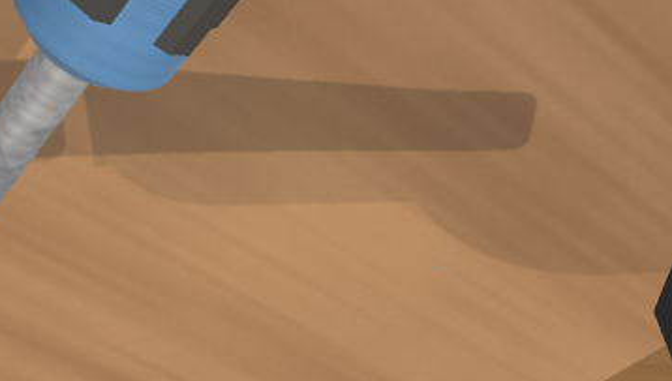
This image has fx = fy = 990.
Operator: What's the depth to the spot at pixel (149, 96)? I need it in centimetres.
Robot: 13.1 cm
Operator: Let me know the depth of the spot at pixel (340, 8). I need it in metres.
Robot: 0.124 m
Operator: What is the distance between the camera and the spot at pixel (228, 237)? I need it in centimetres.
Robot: 15.1 cm
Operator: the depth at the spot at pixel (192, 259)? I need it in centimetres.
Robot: 15.3 cm
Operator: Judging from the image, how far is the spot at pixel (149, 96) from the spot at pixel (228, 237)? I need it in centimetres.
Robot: 2.9 cm
